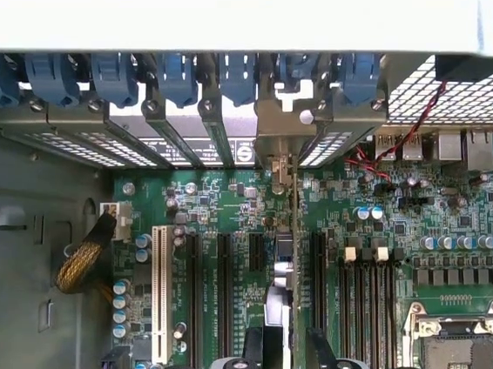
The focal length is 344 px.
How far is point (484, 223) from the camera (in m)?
0.235
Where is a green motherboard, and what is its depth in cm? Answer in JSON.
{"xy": [216, 202], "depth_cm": 23.2}
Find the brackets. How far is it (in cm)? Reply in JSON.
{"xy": [75, 150], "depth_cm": 16.7}
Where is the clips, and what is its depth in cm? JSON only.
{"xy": [175, 77], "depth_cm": 10.9}
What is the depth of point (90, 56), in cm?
10.8
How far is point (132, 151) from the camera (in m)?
0.177
